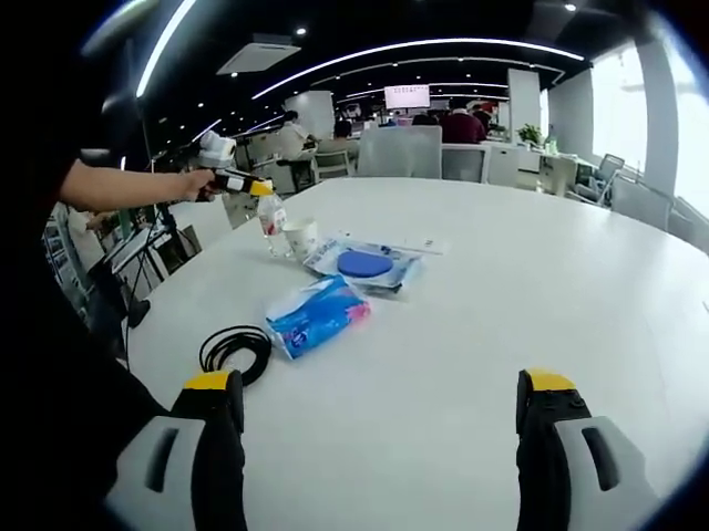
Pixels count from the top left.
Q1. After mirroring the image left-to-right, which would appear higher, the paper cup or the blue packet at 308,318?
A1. The paper cup

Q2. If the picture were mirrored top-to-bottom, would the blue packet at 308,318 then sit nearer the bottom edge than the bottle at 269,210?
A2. No

